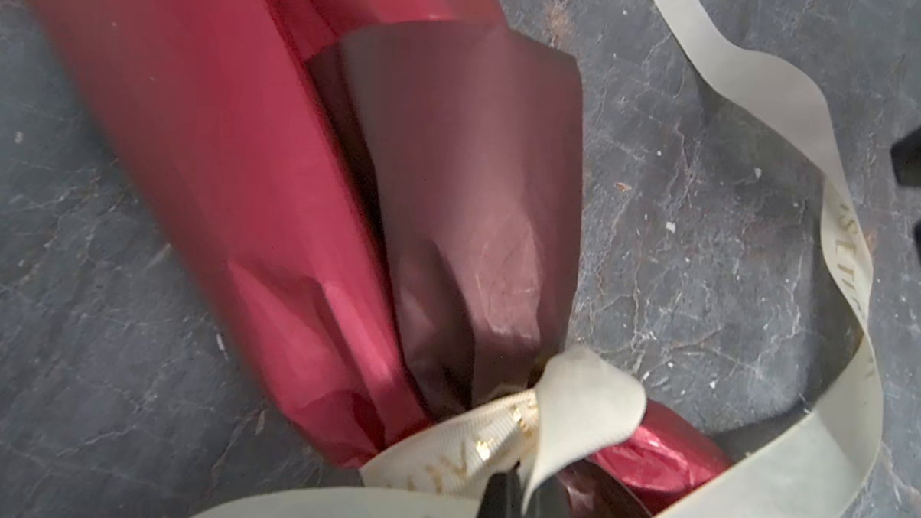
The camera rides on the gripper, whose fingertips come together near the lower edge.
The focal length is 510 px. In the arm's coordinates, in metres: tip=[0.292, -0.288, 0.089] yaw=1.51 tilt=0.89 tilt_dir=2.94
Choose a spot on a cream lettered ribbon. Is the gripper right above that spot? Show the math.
Cream lettered ribbon: at (456, 451)
Going straight down, the gripper lands at: (476, 484)
Gap right in the image ≈ -0.010 m
Gap up in the image ≈ 0.008 m
Image right, in the arm's axes = (cos(yaw), sin(yaw)) = (cos(1.51), sin(1.51)) = (0.061, 0.998)
Image up, in the arm's axes = (-sin(yaw), cos(yaw)) = (-0.998, 0.061)
Move = gap right · image right + gap up · image up = -0.010 · (0.061, 0.998) + 0.008 · (-0.998, 0.061) = (-0.009, -0.009) m
Goal = tip + move = (0.292, -0.288) + (-0.009, -0.009) = (0.283, -0.297) m
Length of the move = √((-0.009)² + (-0.009)²) = 0.013 m
Lined up (within 0.02 m)? 0.013 < 0.02, so yes
